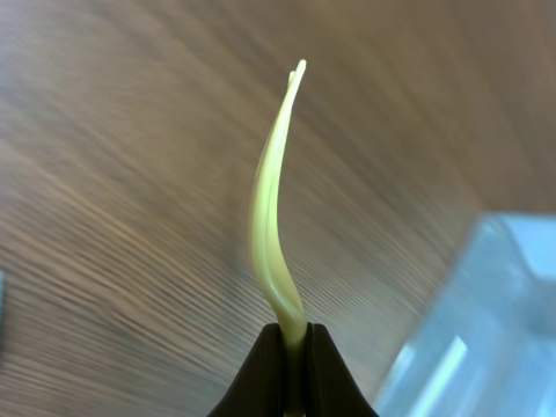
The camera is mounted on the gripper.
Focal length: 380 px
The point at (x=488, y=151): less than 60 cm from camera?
Yep

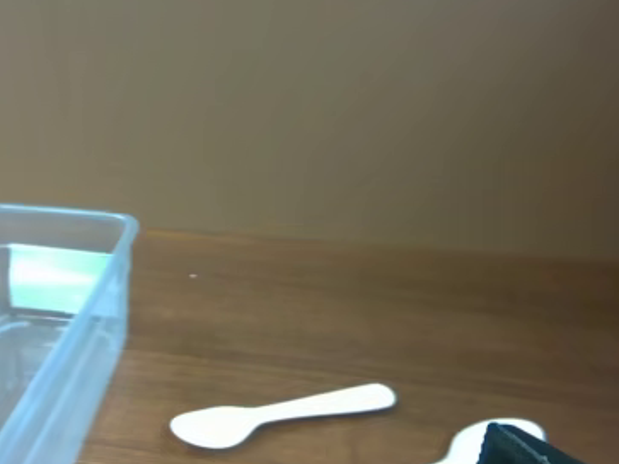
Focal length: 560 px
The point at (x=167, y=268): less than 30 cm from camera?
Nope

